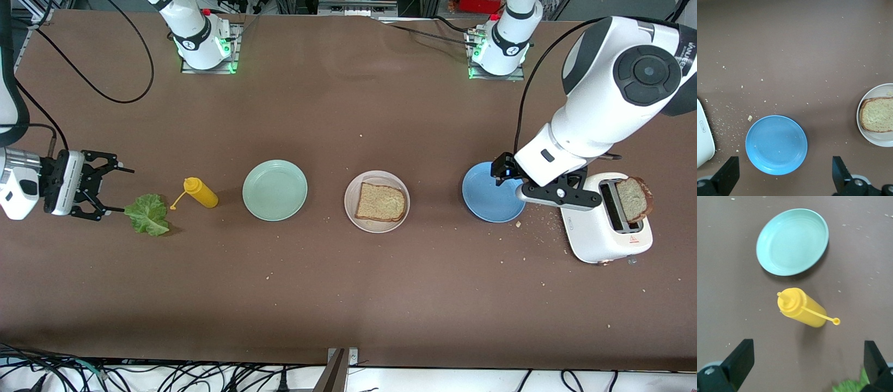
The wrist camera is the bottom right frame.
* **the yellow bottle at [802, 307] lateral side:** Left.
* **axial distance tip to the yellow bottle at [802, 307]:** 12.3 cm.
